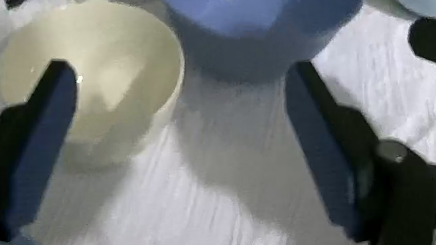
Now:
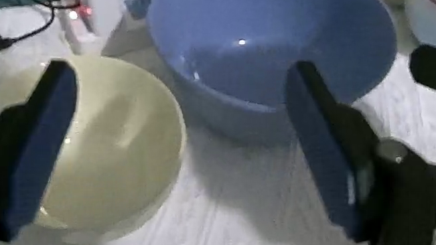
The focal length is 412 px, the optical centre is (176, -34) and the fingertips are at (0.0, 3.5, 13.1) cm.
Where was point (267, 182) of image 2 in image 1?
[256, 113]
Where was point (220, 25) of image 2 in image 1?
out of view
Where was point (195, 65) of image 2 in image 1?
[189, 15]
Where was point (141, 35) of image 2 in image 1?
out of view
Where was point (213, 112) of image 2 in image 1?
[208, 55]
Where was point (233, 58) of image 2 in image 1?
[223, 9]
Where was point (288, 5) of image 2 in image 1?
out of view
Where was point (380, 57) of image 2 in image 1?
[352, 5]
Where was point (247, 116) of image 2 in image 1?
[238, 57]
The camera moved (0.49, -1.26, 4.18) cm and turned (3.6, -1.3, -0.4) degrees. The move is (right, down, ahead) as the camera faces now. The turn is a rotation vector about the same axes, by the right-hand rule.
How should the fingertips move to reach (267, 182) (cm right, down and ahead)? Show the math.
Match in image 1: (256, 113)
Lens distortion: too large to triangulate
Estimated depth ≈ 23.9 cm
Right of the camera ≈ 6.0 cm
Down from the camera ≈ 14.2 cm
From the fingertips = (right, down, depth) − fingertips = (6.0, 14.2, 23.9) − (0.0, 3.5, 13.1) = (6.0, 10.7, 10.8) cm
If I closed now, would that point be between the fingertips? no
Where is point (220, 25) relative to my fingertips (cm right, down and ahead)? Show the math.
Match in image 1: out of view, so can't triangulate
Estimated depth ≈ 32.3 cm
Right of the camera = (x − centre x) × depth ÷ focal length = (220 − 176) × 32.3 ÷ 412 = 3.4 cm
Down from the camera = (y − centre y) × depth ÷ focal length = (25 − (-34)) × 32.3 ÷ 412 = 4.6 cm
From the fingertips = (right, down, depth) − fingertips = (3.4, 4.6, 32.3) − (0.0, 3.5, 13.1) = (3.4, 1.1, 19.2) cm
If I closed now, would that point be between the fingertips? no
